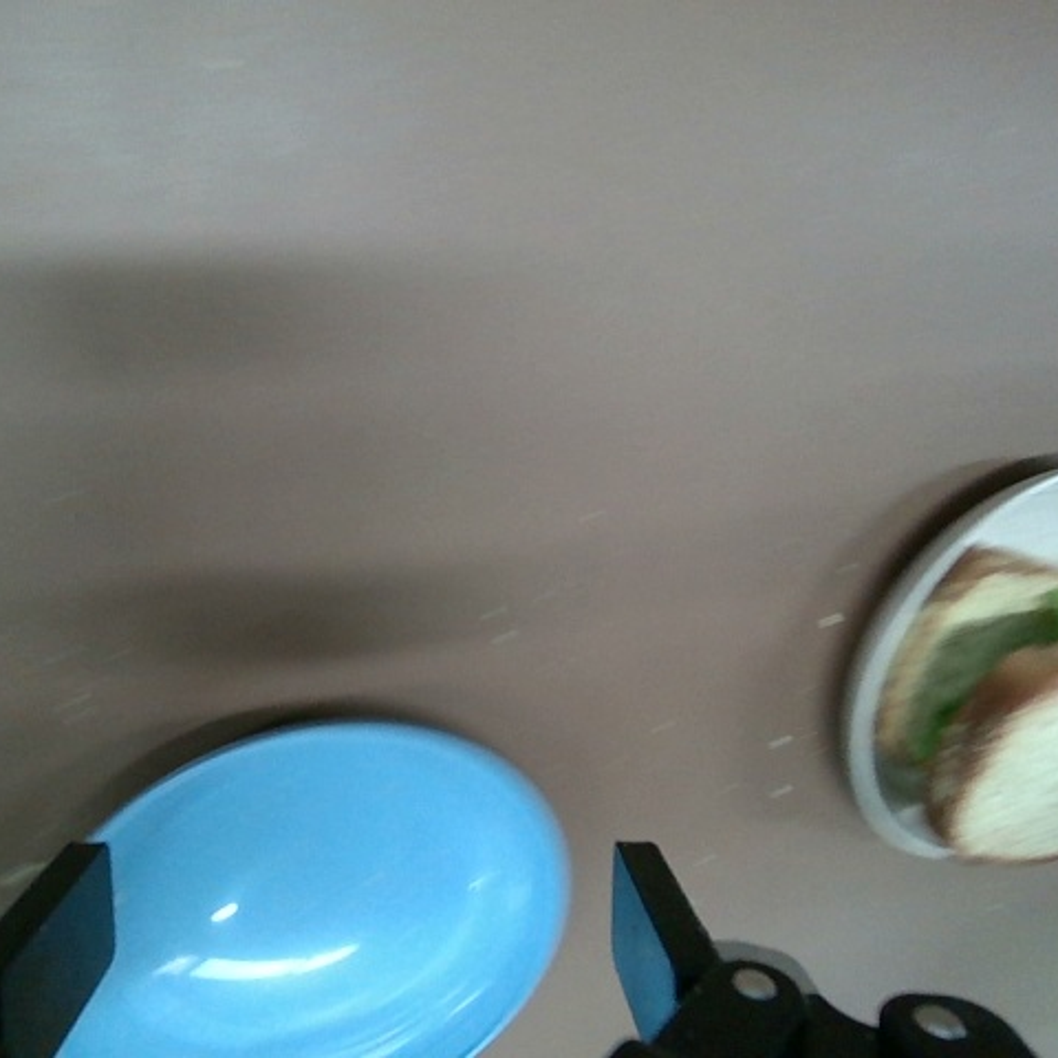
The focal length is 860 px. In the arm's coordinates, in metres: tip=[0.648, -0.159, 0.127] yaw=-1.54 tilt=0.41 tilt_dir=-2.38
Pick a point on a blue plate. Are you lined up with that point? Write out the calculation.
Blue plate: pixel (336, 884)
Spot straight below the gripper: (271, 571)
Offset right in the image: about 0.014 m
Offset up in the image: about -0.133 m
Image right, in the arm's axes = (cos(yaw), sin(yaw)) = (cos(-1.54), sin(-1.54)) = (0.031, -1.000)
Image up, in the arm's axes = (-sin(yaw), cos(yaw)) = (1.000, 0.031)
Move = offset right * image right + offset up * image up = 0.014 * (0.031, -1.000) + (-0.133) * (1.000, 0.031) = (-0.133, -0.018) m
Goal = tip + move = (0.648, -0.159) + (-0.133, -0.018) = (0.515, -0.177) m
Length of the move = sqrt((-0.133)^2 + (-0.018)^2) = 0.134 m
Lined up (within 0.02 m)? 0.134 >= 0.02, so no
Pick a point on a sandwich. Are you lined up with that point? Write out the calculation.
Sandwich: pixel (1030, 719)
Spot straight below the gripper: (271, 571)
Offset right in the image: about 0.280 m
Offset up in the image: about -0.075 m
Image right, in the arm's axes = (cos(yaw), sin(yaw)) = (cos(-1.54), sin(-1.54)) = (0.031, -1.000)
Image up, in the arm's axes = (-sin(yaw), cos(yaw)) = (1.000, 0.031)
Move = offset right * image right + offset up * image up = 0.280 * (0.031, -1.000) + (-0.075) * (1.000, 0.031) = (-0.066, -0.282) m
Goal = tip + move = (0.648, -0.159) + (-0.066, -0.282) = (0.582, -0.441) m
Length of the move = sqrt((-0.066)^2 + (-0.282)^2) = 0.290 m
Lined up (within 0.02 m)? 0.290 >= 0.02, so no
